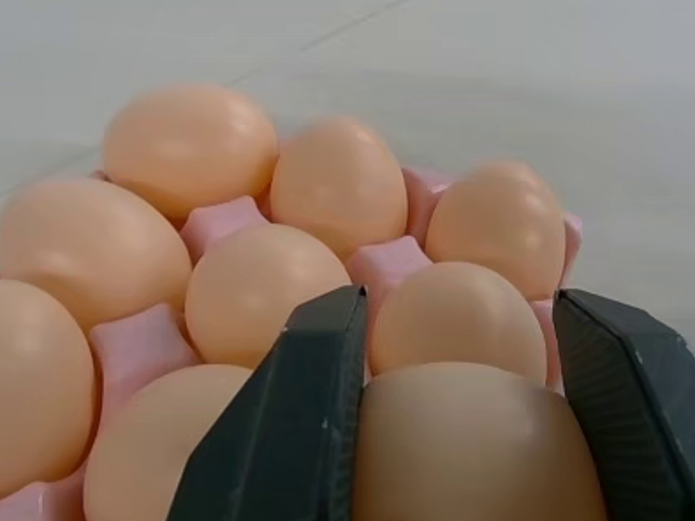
Q: Give the depth of the point at 250,187 relative to the camera. A rough figure will do. Use a full sentence.
A: The distance from the camera to the point at 250,187 is 19 cm.
Q: Determine the distance from the point at 250,187 to the point at 185,293. A rough figure will do. Use a full sentence.
A: Between the point at 250,187 and the point at 185,293, the distance is 4 cm.
Q: Which one is deeper in the image, the point at 400,296 or the point at 271,67? Use a full sentence.
A: Of the point at 271,67 and the point at 400,296, the one sitting further away is the point at 271,67.
Q: What's the distance from my viewpoint to the point at 94,414? A rough figure will do. Use a full sentence.
A: Measured from the camera, the point at 94,414 is 14 cm away.
Q: Along the camera's viewing axis, how much farther is the point at 185,293 than the point at 592,439? A rough figure will do. Use a full sentence.
A: The camera's distance to the point at 185,293 is greater than its distance to the point at 592,439 by 9 cm.
Q: Estimate depth: the point at 614,419. A rough figure will do. Use a full sentence.
A: The depth of the point at 614,419 is 7 cm.
